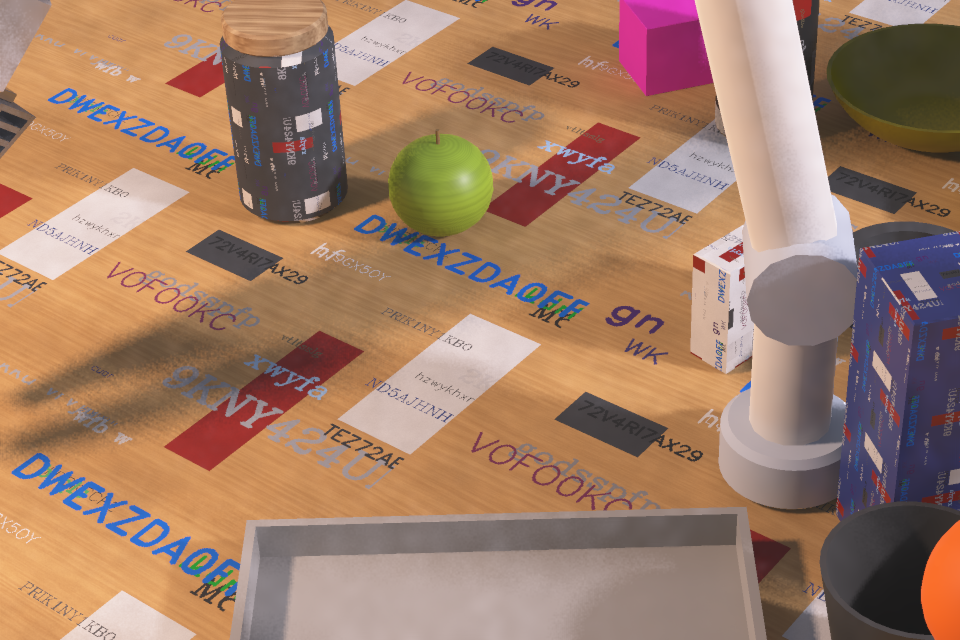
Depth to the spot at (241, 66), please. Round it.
4 ft

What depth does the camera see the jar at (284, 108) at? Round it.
4 ft

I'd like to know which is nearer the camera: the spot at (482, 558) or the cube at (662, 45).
The spot at (482, 558)

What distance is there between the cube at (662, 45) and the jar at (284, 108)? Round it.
1 ft

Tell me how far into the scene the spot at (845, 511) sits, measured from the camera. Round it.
3 ft

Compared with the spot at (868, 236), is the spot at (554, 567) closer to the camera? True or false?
True

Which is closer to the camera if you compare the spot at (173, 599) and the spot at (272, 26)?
The spot at (173, 599)

